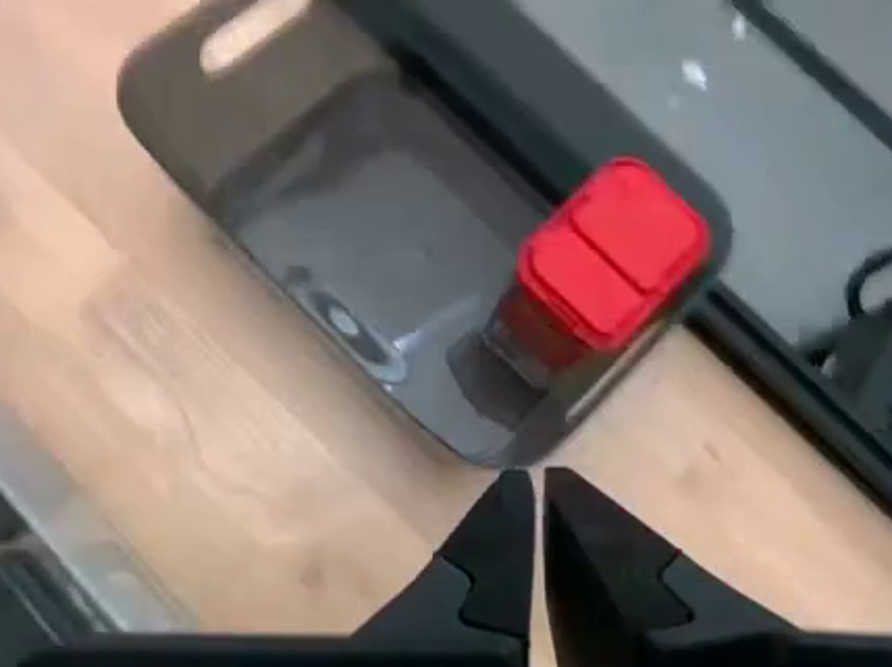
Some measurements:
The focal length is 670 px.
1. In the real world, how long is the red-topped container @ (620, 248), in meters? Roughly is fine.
0.10 m
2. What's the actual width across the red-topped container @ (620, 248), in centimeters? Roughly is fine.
5 cm
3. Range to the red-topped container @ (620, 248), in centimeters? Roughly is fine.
24 cm
